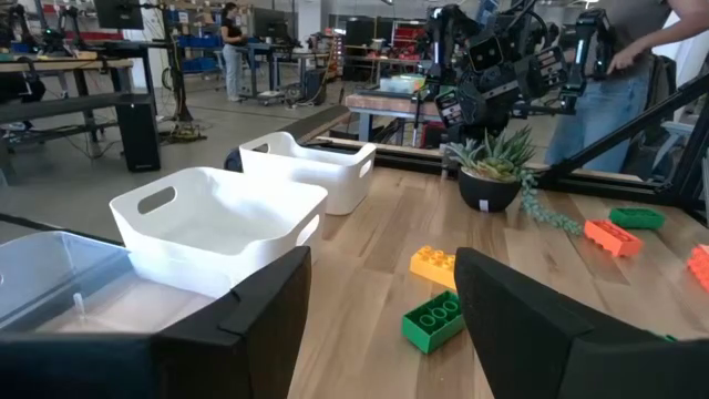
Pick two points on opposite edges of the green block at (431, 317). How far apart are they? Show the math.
Actual size ≈ 3.6 cm
Opposite edges: (423, 304), (445, 341)
Apparent size = √((445 - 423)² + (341 - 304)²) = 43 px
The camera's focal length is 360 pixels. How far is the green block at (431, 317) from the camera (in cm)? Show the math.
Depth = focal length · actual size / apparent size = 360 · 3.6 / 43 = 30.1 cm
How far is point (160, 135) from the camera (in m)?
3.895
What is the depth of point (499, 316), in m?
0.083
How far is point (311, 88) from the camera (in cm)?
523.1
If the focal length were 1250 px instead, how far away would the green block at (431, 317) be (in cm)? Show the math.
Depth = focal length · actual size / apparent size = 1250 · 3.6 / 43 = 104.7 cm
